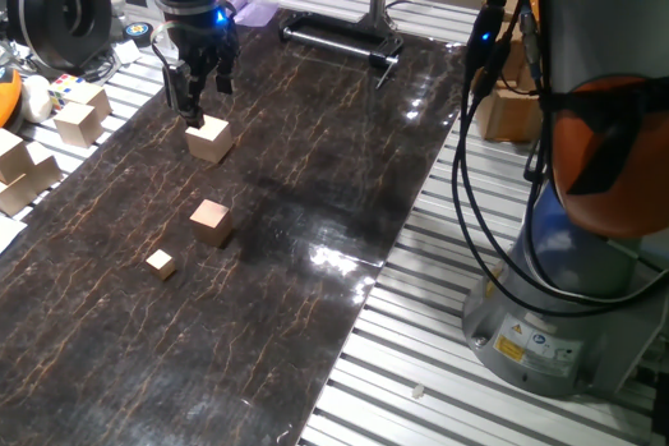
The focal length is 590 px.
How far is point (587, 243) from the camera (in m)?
0.531
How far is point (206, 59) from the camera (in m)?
0.753
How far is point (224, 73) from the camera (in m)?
0.836
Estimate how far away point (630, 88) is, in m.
0.456
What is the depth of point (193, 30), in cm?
70.7
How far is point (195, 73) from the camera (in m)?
0.760
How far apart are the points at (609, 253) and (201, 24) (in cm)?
50.8
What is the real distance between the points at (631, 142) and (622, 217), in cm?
6.6
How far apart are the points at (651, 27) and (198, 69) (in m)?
0.506
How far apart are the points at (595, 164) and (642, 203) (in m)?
0.049
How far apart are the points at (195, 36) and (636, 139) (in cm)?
48.9
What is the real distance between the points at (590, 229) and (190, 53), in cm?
49.8
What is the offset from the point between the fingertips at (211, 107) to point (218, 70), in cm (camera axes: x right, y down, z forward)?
1.1, -5.2, -0.2
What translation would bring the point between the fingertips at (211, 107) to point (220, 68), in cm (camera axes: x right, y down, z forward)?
1.3, -5.5, -0.5
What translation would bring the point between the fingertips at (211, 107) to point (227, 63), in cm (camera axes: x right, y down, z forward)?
2.6, -5.9, -1.8
